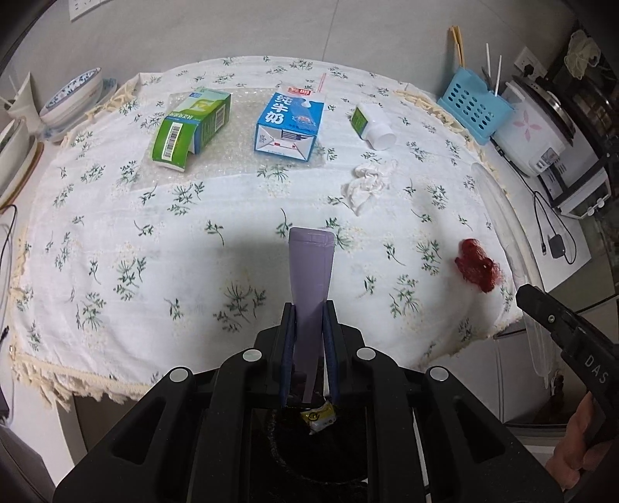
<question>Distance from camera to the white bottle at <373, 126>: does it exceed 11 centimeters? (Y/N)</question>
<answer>Y</answer>
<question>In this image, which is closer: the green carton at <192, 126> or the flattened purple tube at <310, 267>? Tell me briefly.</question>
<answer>Closer: the flattened purple tube</answer>
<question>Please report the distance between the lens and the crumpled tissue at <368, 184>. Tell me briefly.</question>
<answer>Somewhere near 25.3 centimeters.</answer>
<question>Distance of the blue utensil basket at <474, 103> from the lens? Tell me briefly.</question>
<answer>I'd estimate 35.1 centimeters.</answer>
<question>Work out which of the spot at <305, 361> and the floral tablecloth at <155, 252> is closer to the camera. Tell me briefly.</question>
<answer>The nearer one is the spot at <305, 361>.</answer>
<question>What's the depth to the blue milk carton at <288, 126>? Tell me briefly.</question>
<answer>It's 21.8 centimeters away.</answer>
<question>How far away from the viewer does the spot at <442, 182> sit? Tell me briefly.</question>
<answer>The camera is 30.1 centimeters from the spot at <442, 182>.</answer>
